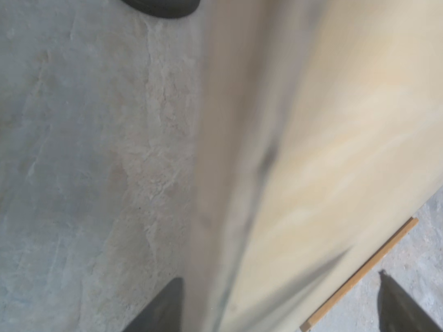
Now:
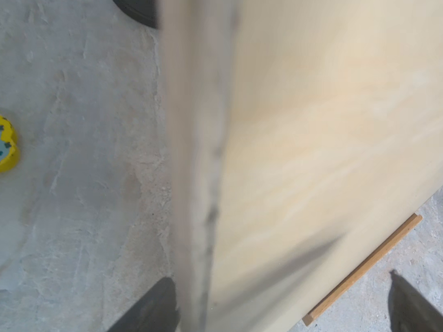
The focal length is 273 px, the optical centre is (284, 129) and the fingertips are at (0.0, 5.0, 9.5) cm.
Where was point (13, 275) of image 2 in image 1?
out of view
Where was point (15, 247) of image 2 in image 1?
out of view
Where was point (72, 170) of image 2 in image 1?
[52, 156]
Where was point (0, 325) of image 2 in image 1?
out of view
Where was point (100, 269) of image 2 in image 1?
[78, 265]
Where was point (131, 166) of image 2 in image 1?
[118, 156]
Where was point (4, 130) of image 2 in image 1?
out of view
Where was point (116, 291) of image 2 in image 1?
[96, 290]
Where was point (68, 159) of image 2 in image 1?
[48, 144]
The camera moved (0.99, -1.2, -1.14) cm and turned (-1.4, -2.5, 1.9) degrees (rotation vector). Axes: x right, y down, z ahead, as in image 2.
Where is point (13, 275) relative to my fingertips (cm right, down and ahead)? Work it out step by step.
In image 1: out of view, so can't triangulate
Depth by eye: about 19.6 cm
Right of the camera: about -19.5 cm
Down from the camera: about 9.8 cm
Offset = (right, down, depth) - fingertips = (-19.5, 9.8, 19.6) - (0.0, 5.0, 9.5) = (-19.5, 4.8, 10.1) cm
Between the fingers? no
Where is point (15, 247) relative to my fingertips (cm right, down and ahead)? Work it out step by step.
In image 1: out of view, so can't triangulate
Depth by eye: about 20.2 cm
Right of the camera: about -19.9 cm
Down from the camera: about 8.1 cm
Offset = (right, down, depth) - fingertips = (-19.9, 8.1, 20.2) - (0.0, 5.0, 9.5) = (-19.9, 3.1, 10.7) cm
Between the fingers? no
